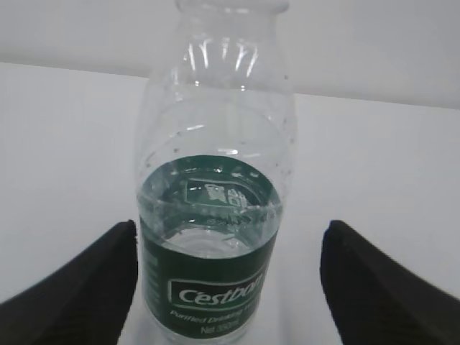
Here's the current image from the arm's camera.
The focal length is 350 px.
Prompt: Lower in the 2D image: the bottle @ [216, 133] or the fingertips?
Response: In the 2D image, the fingertips appear lower than the bottle @ [216, 133].

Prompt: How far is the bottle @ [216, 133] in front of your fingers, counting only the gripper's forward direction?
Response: Close to 0.211 meters.

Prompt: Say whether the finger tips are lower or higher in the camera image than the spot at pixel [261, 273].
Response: The finger tips are higher in the camera image.

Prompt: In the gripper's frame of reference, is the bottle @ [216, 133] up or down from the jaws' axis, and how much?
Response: It's 0.041 meters down in the gripper's frame.

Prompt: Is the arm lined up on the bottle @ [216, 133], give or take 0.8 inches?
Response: No.

